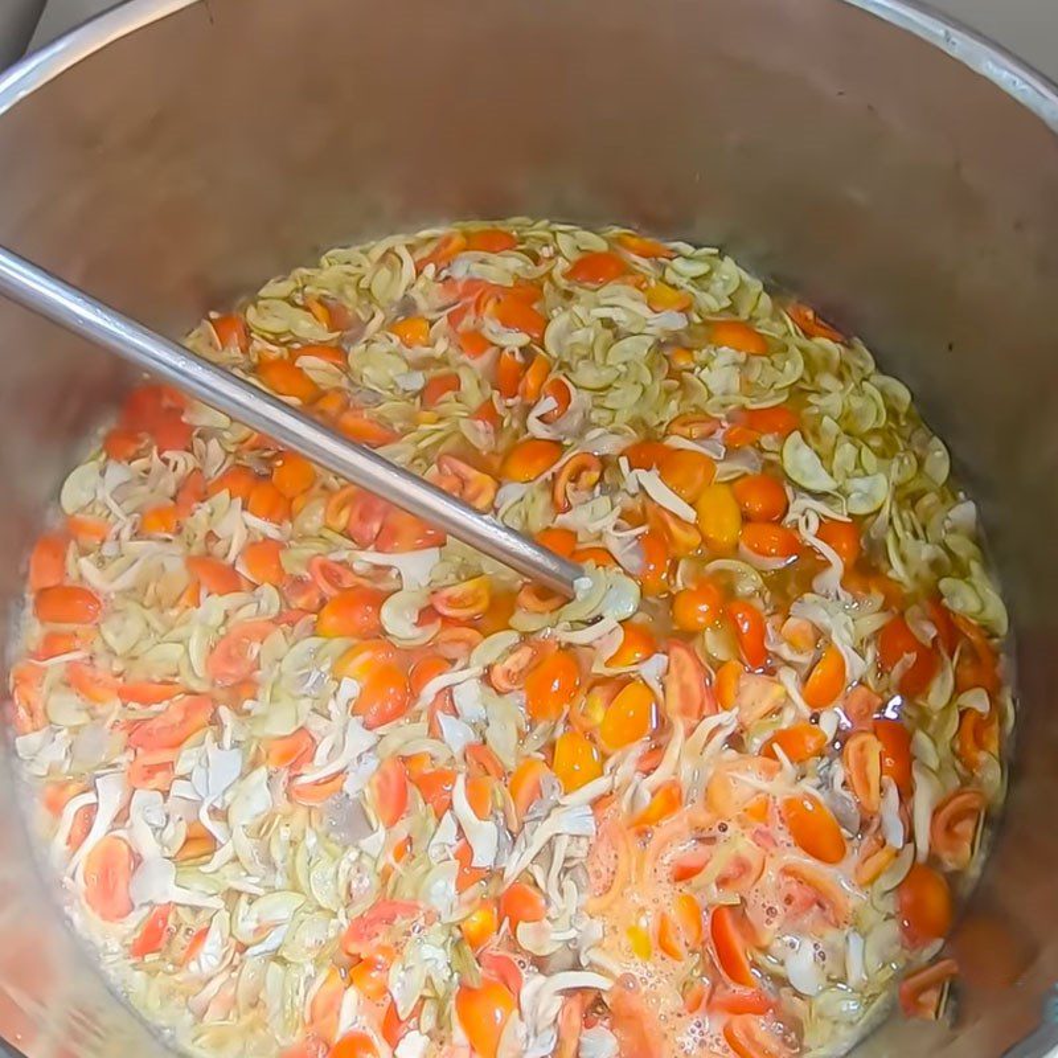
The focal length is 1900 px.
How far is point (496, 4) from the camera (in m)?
0.800
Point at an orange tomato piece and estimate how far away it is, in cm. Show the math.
Pixel: (687, 685)
Opposite edges: (677, 639), (692, 725)
Size in pixels = √((692 - 677)² + (725 - 639)²) = 87 px
Actual size ≈ 3.7 cm
Depth = focal length · actual size / size in pixels = 1900 · 3.7 / 87 = 80.8 cm
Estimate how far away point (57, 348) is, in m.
0.834
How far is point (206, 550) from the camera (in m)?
0.847
